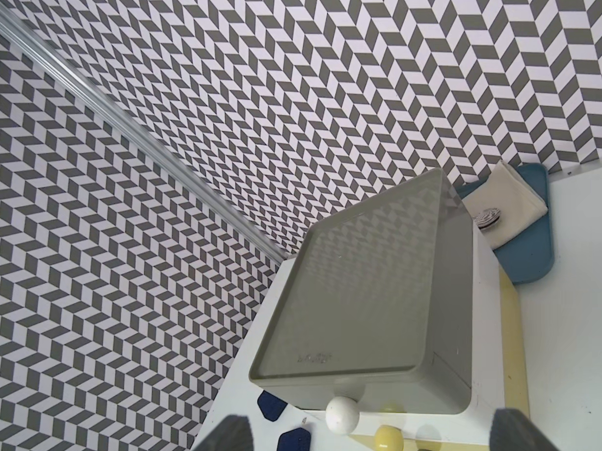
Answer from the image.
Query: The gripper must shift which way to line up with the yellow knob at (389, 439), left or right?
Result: Right.
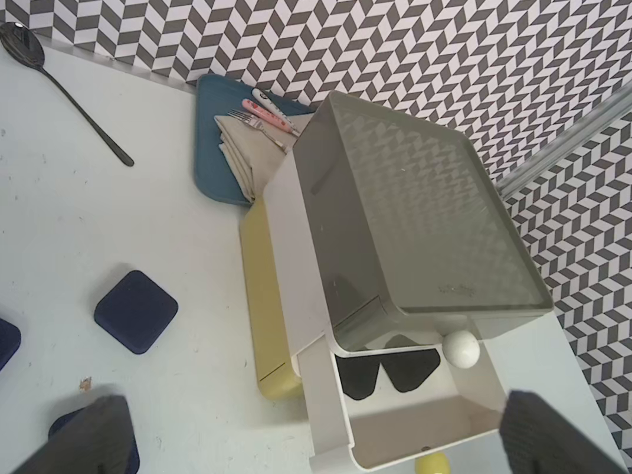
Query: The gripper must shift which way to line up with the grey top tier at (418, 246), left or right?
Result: Right.
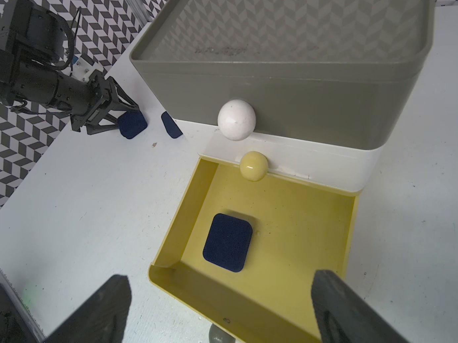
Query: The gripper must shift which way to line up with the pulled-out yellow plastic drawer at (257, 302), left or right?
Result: Right.
